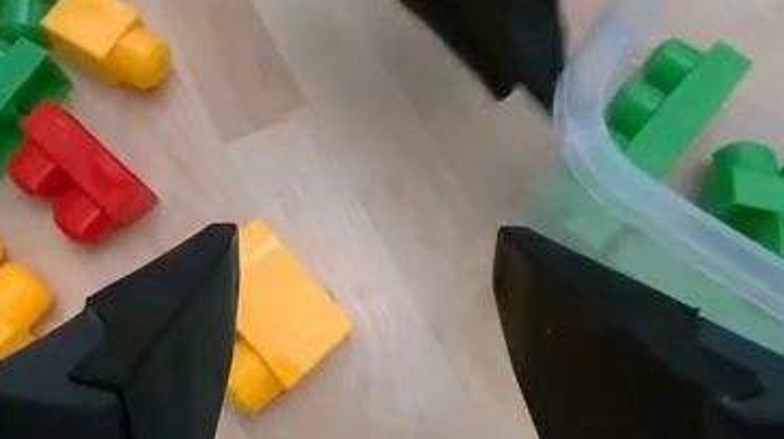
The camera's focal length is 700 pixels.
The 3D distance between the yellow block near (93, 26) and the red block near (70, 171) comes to 2.9 inches.
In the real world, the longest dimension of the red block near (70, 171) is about 2.5 inches.
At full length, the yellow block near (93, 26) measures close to 2.5 inches.
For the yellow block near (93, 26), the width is 1.4 inches.
